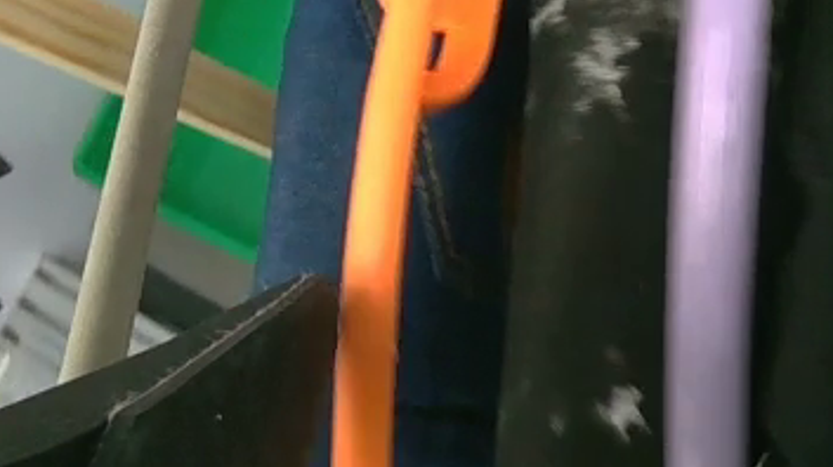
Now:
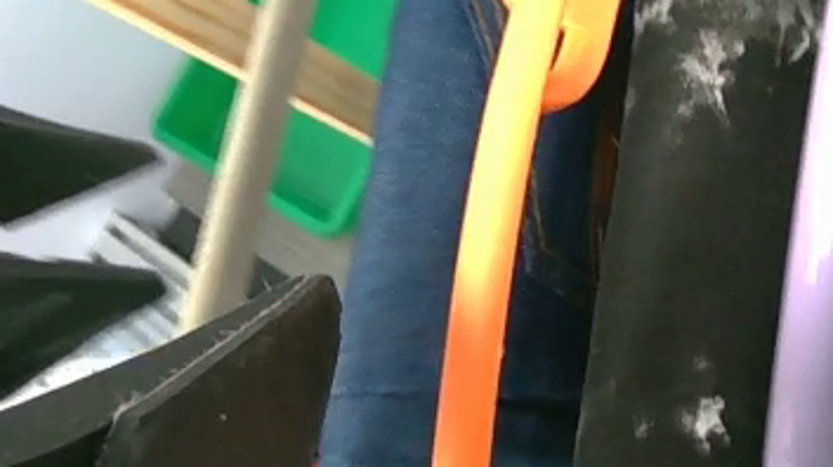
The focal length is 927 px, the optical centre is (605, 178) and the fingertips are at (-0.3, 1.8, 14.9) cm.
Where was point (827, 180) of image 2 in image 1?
[702, 159]
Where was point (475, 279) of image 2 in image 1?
[363, 283]
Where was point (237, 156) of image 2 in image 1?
[117, 173]
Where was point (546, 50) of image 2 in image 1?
[419, 51]
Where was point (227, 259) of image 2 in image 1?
[112, 276]
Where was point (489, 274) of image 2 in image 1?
[377, 278]
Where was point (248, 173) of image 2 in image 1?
[130, 189]
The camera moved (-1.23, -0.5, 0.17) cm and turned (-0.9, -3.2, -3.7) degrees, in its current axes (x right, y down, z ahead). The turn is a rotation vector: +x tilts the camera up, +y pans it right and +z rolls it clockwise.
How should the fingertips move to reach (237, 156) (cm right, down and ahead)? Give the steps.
In image 1: (117, 173)
Lens distortion: small
With the camera's turn undone = (117, 173) rotated by (0.9, 3.2, 3.7) degrees = (183, 130)
Parallax in x = 183 − 237 = -54 px
Pixels from centre = 183 − 605 = -422 px
Depth = (focal length × move right − pixels from centre × move ahead) / parallax = (927 × (-1.23) − (-422) × 0.17) / (-54) = (-1140.21 − (-71.74)) / (-54) = -1068.47 / (-54) = 19.8 cm
Right of the camera = (x − centre x) × depth / focal length = (237 − 605) × 19.8 / 927 = -7.9 cm
Down from the camera = (y − centre y) × depth / focal length = (156 − 178) × 19.8 / 927 = -0.5 cm
From the fingertips = (right, down, depth) − fingertips = (-7.9, -0.5, 19.8) − (-0.3, 1.8, 14.9) = (-7.6, -2.3, 4.9) cm
Between the fingers? no
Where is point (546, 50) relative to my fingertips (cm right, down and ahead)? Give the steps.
In image 1: (419, 51)
Lens distortion: small
With the camera's turn undone = (419, 51) rotated by (0.9, 3.2, 3.7) degrees = (481, 27)
Parallax in x = 481 − 546 = -65 px
Pixels from centre = 481 − 605 = -124 px
Depth = (focal length × move right − pixels from centre × move ahead) / parallax = (927 × (-1.23) − (-124) × 0.17) / (-65) = (-1140.21 − (-21.08)) / (-65) = -1119.13 / (-65) = 17.2 cm
Right of the camera = (x − centre x) × depth / focal length = (546 − 605) × 17.2 / 927 = -1.1 cm
Down from the camera = (y − centre y) × depth / focal length = (50 − 178) × 17.2 / 927 = -2.4 cm
From the fingertips = (right, down, depth) − fingertips = (-1.1, -2.4, 17.2) − (-0.3, 1.8, 14.9) = (-0.8, -4.2, 2.3) cm
Between the fingers? no
